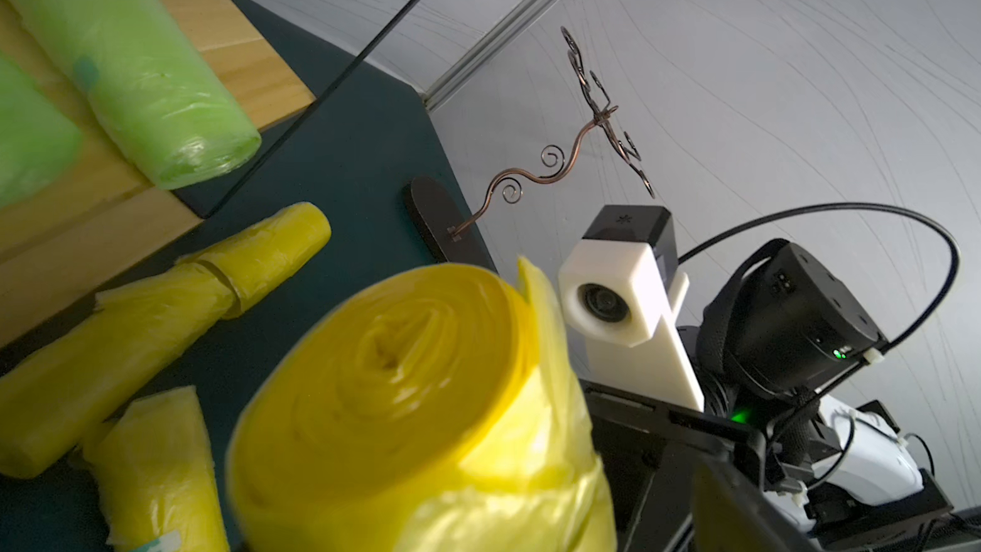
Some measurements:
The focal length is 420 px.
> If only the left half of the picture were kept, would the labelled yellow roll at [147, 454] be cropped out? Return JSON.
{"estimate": "no"}
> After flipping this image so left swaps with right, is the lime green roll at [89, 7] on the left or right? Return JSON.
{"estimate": "right"}
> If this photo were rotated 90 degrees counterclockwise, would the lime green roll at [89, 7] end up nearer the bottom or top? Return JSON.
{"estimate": "bottom"}
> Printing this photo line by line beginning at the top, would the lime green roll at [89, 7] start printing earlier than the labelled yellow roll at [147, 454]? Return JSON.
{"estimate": "yes"}
